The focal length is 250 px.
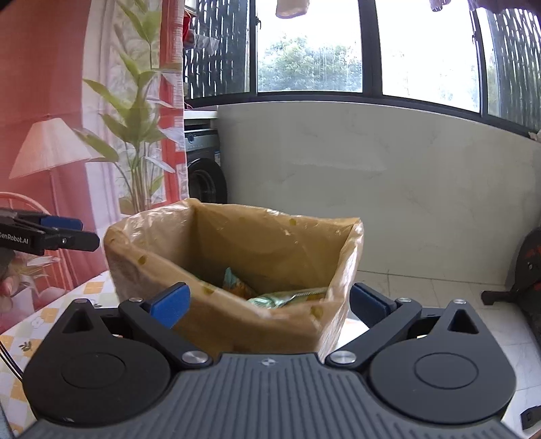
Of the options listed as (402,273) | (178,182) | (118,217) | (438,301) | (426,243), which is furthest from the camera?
(402,273)

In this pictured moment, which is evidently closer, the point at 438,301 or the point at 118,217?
the point at 118,217

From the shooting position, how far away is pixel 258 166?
146.6 cm

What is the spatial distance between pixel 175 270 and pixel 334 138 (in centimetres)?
124.8

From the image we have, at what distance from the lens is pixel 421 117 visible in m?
1.060

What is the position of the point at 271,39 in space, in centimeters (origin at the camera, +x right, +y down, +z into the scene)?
(1.6, -117.7, 129.5)

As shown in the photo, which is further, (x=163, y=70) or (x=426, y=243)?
(x=426, y=243)

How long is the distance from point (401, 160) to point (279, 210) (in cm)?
76.1

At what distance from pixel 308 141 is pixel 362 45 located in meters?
0.712

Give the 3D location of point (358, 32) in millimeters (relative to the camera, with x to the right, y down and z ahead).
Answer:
(533, -1132, 1106)

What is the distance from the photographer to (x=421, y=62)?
3.437ft

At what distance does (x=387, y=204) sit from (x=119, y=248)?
1.329 m

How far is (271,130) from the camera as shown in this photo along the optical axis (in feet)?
4.481

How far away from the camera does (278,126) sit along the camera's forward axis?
1.344 m

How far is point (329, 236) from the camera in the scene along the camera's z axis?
0.328 m

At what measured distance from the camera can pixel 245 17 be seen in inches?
50.51

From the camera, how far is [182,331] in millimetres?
211

